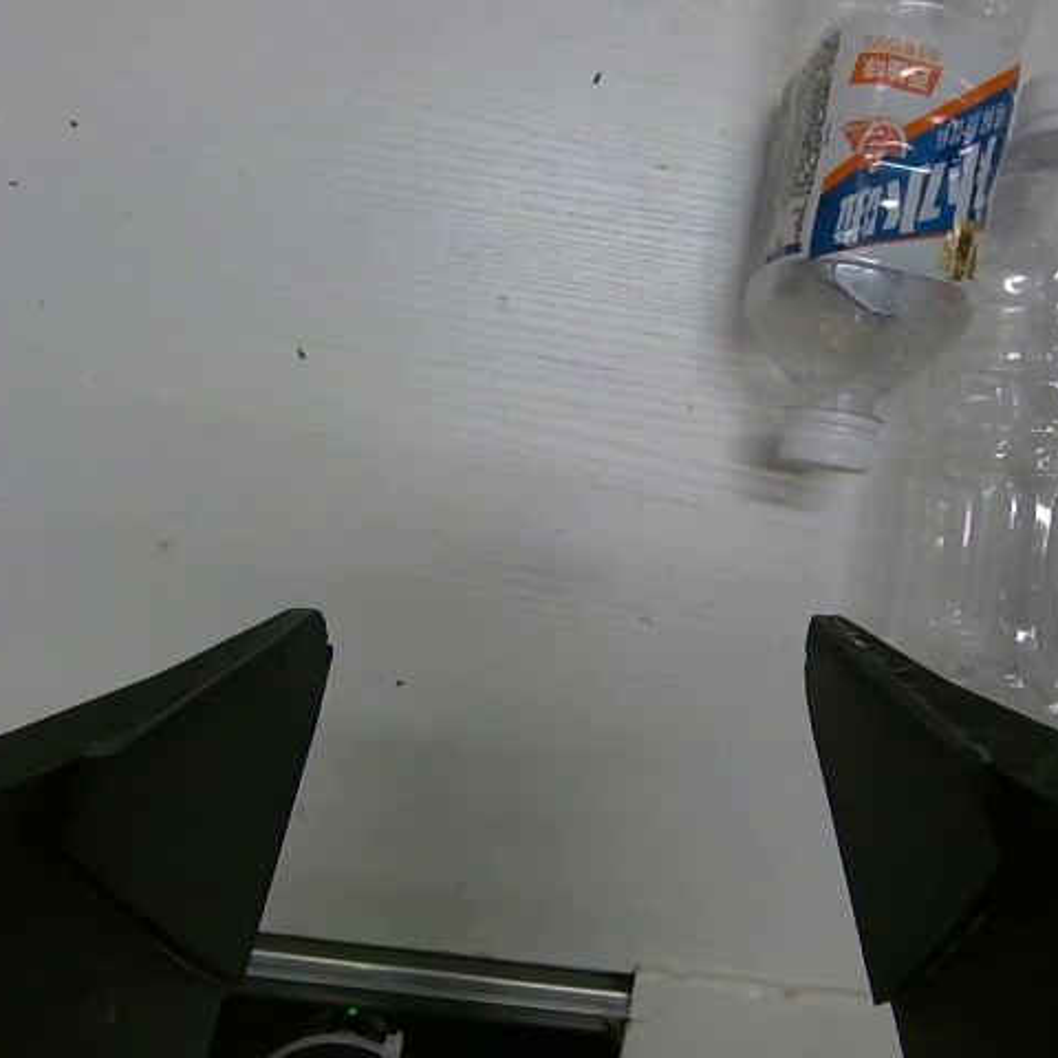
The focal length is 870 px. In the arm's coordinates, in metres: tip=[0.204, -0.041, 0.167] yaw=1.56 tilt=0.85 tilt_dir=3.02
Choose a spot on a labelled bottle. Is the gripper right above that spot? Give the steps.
Labelled bottle: pixel (887, 210)
Where the gripper would land: (523, 566)
Error right in the image ~ 0.102 m
Error up in the image ~ 0.107 m
Image right, in the arm's axes = (cos(yaw), sin(yaw)) = (cos(1.56), sin(1.56)) = (0.011, 1.000)
Image up, in the arm's axes = (-sin(yaw), cos(yaw)) = (-1.000, 0.011)
Move = error right * image right + error up * image up = 0.102 * (0.011, 1.000) + 0.107 * (-1.000, 0.011) = (-0.106, 0.103) m
Goal = tip + move = (0.204, -0.041) + (-0.106, 0.103) = (0.098, 0.062) m
Length of the move = sqrt((-0.106)**2 + 0.103**2) = 0.148 m
Lined up (within 0.02 m)? 0.148 >= 0.02, so no
